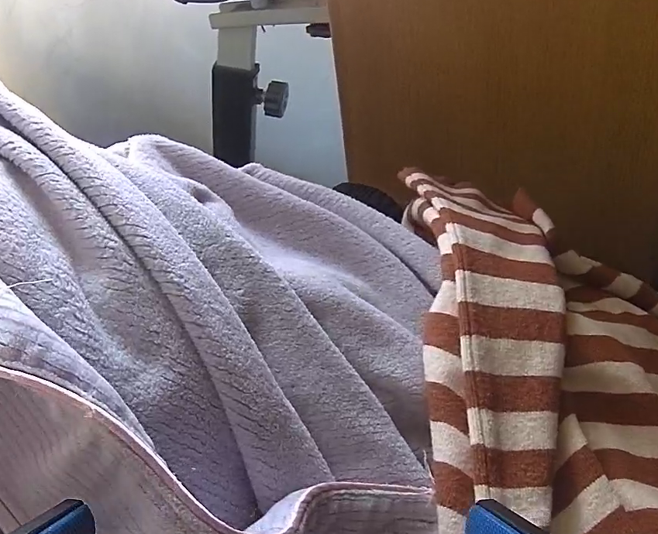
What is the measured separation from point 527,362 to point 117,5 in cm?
106.2

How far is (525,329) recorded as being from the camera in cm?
25.2

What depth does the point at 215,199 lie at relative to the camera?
0.922 feet

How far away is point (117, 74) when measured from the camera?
108.8cm

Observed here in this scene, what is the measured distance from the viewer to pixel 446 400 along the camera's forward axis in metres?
0.23

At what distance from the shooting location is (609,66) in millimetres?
384

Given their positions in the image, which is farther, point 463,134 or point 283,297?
point 463,134

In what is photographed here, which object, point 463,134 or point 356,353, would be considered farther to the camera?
point 463,134

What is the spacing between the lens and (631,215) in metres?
0.47

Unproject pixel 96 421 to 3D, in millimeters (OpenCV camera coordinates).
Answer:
(-60, 39, 138)

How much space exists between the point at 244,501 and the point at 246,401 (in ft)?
0.11

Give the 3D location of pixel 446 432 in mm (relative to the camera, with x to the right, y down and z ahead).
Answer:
(48, 66, 226)

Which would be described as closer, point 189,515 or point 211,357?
point 189,515

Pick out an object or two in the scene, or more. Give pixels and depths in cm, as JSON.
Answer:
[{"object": "wooden panel", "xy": [525, 22], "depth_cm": 37.9}, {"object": "exercise bike", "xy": [246, 53], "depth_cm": 74.2}]

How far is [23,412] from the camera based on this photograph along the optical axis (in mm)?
143

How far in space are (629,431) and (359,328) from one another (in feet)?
0.47

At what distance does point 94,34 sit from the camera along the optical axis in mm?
1043

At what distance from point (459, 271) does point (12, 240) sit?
0.19m
